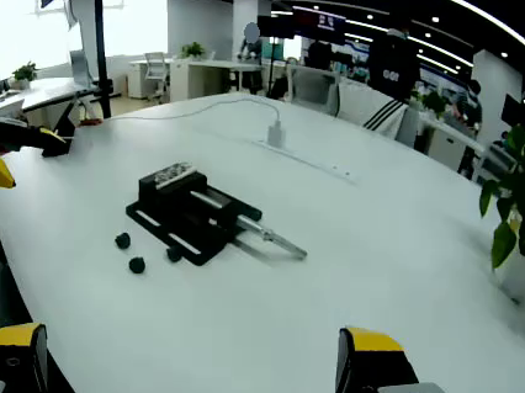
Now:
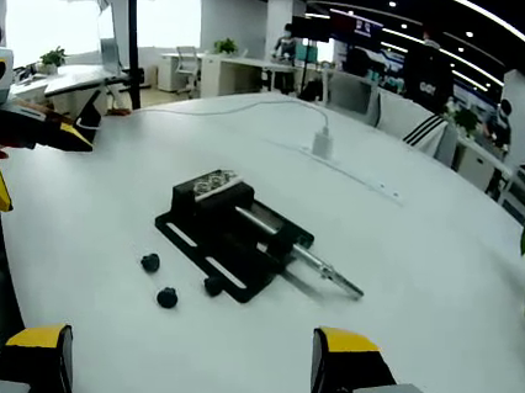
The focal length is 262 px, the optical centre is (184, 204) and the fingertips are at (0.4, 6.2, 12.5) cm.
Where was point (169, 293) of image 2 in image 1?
[138, 261]
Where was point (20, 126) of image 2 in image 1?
[8, 134]
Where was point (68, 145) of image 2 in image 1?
[50, 147]
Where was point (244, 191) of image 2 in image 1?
[197, 178]
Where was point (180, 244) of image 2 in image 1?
[146, 225]
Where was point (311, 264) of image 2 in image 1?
[255, 231]
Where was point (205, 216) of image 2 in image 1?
[166, 201]
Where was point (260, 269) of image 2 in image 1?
[213, 238]
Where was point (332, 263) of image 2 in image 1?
[272, 228]
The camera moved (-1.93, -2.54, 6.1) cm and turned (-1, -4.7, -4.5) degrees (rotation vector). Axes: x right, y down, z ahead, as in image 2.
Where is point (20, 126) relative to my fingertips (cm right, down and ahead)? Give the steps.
Same point in image 1: (8, 134)
Lens distortion: too large to triangulate
Depth by eye ≈ 24.3 cm
Right of the camera ≈ -18.4 cm
Down from the camera ≈ -8.9 cm
From the fingertips = (right, down, depth) - fingertips = (-18.4, -8.9, 24.3) - (0.4, 6.2, 12.5) = (-18.8, -15.1, 11.8) cm
Between the fingers? no
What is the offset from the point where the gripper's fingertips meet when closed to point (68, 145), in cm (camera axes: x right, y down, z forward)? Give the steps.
Same point in image 1: (50, 147)
Lens distortion: too large to triangulate
Depth by eye ≈ 27.9 cm
Right of the camera ≈ -13.5 cm
Down from the camera ≈ -6.9 cm
From the fingertips = (right, down, depth) - fingertips = (-13.5, -6.9, 27.9) - (0.4, 6.2, 12.5) = (-13.9, -13.1, 15.4) cm
Between the fingers? no
